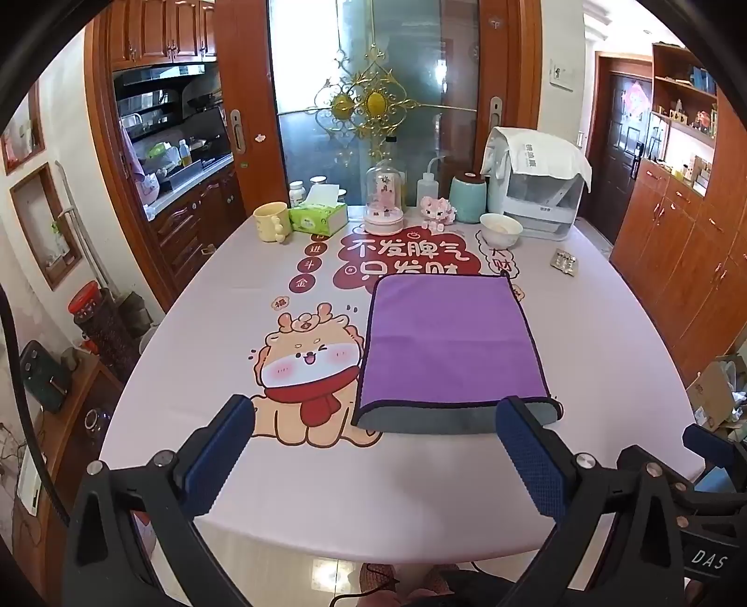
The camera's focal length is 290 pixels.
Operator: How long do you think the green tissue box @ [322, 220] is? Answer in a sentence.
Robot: The object referred to as the green tissue box @ [322, 220] is roughly 15.8 cm long.
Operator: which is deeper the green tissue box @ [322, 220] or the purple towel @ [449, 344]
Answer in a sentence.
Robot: From the camera's viewpoint, the farther of the green tissue box @ [322, 220] and the purple towel @ [449, 344] is the green tissue box.
